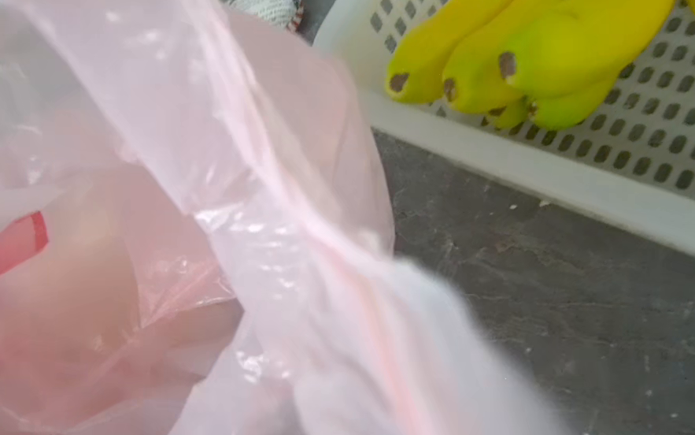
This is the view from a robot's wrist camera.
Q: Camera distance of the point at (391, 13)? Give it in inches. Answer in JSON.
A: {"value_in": 10.5}
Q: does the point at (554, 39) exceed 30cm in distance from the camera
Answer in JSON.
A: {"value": false}
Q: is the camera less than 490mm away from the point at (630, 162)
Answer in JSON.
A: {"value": true}
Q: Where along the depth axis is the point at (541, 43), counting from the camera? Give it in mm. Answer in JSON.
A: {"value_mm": 185}
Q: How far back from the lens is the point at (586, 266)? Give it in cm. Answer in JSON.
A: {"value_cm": 26.5}
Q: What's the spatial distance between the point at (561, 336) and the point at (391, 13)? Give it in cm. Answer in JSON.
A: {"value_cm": 16.9}
